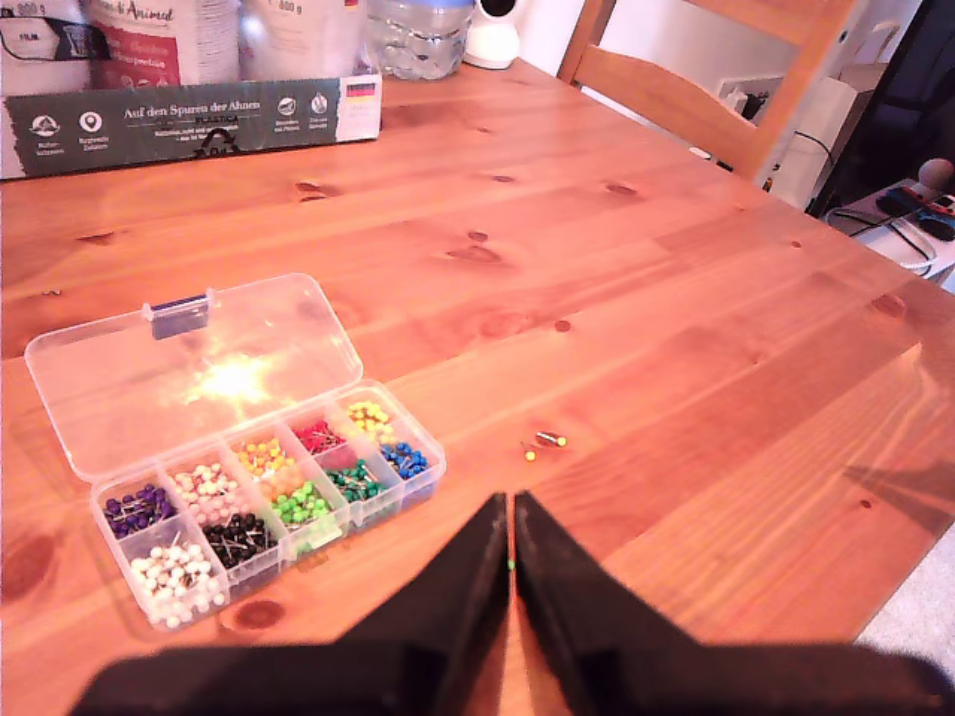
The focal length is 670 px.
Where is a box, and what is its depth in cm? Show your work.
Position in the image: (154, 394)
Edges: (92, 491), (357, 355)
Size in pixels = √((357 − 92)² + (491 − 355)²) = 298 px
True size ≈ 12.6 cm
Depth = focal length × true size ÷ size in pixels = 670 × 12.6 ÷ 298 = 28.3 cm
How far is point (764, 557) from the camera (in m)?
0.309
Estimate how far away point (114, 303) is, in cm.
35.6
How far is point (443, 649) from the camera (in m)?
0.077
